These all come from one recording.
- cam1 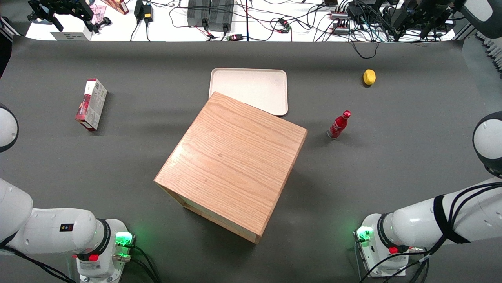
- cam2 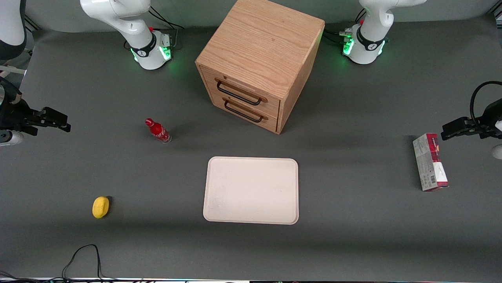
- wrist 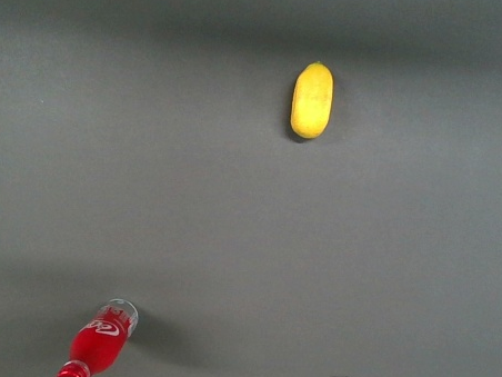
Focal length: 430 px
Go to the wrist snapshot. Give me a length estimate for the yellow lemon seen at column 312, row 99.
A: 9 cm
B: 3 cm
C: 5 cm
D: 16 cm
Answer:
A
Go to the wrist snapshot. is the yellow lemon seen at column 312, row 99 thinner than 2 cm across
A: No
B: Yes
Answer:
A
